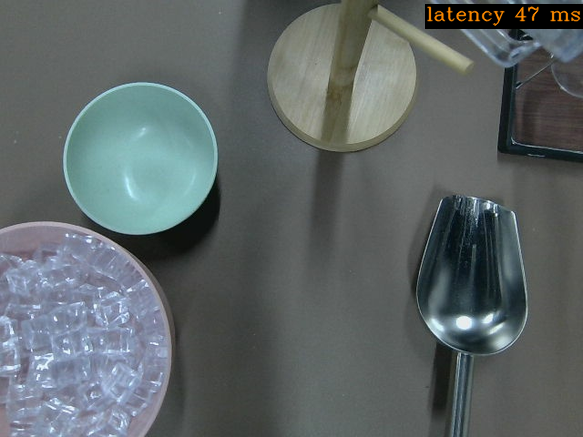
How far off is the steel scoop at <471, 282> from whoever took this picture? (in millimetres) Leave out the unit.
382
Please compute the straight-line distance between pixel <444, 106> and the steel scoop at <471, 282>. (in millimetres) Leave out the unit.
176
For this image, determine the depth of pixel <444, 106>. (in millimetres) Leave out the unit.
424
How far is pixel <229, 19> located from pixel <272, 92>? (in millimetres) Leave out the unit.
94
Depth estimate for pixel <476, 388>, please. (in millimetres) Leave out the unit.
398
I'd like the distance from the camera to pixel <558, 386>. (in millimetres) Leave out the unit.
397
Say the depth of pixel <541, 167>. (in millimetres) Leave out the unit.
417
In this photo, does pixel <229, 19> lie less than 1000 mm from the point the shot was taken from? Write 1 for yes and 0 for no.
1
